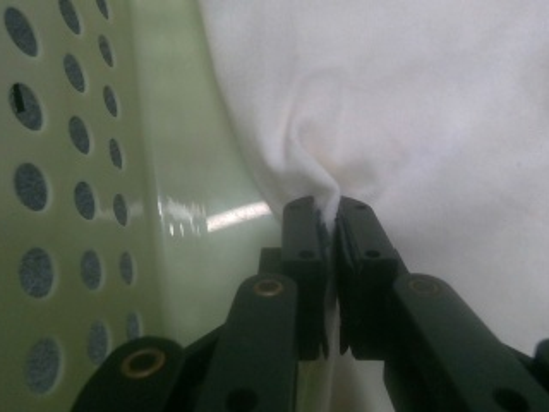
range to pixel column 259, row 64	4.1 in
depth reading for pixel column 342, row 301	3.3 in
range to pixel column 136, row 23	5.0 in
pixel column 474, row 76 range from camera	4.3 in
